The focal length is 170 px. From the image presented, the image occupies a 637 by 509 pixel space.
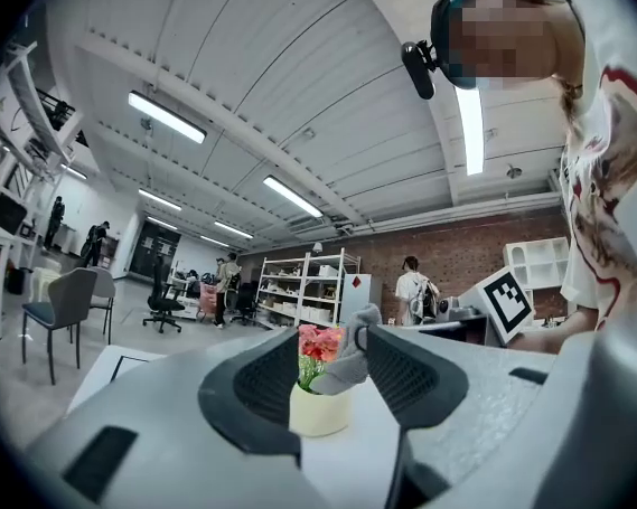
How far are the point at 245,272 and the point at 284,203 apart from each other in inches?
139.62

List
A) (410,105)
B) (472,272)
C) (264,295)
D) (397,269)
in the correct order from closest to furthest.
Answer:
(410,105)
(472,272)
(397,269)
(264,295)

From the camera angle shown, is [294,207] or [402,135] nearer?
[402,135]

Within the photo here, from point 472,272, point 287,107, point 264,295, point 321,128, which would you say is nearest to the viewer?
point 287,107

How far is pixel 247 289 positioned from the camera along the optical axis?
496.0 centimetres

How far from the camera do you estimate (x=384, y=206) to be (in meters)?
3.16

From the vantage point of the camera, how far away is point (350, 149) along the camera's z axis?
2.02 meters

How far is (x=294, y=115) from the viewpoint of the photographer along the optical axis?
65.14 inches

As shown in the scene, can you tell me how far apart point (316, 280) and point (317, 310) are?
0.67 m

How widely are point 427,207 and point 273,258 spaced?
16.093 ft

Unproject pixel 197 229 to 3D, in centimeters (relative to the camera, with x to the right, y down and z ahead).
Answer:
(-412.8, -78.8, 514.7)

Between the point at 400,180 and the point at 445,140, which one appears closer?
the point at 445,140

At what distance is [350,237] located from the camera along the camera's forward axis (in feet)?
13.30

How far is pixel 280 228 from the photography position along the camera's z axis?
5.06 meters

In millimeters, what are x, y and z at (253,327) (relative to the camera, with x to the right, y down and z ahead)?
(-1739, 1937, 4244)

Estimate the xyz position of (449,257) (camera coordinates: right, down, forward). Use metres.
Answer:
(2.236, 0.083, 2.418)

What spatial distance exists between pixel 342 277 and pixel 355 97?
2.90 meters

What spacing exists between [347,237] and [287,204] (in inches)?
65.52

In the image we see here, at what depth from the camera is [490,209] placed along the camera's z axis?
187.9cm

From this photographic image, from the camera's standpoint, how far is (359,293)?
277.6 centimetres

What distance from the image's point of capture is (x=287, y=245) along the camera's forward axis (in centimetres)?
563.7

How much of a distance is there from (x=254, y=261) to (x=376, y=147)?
18.169 ft
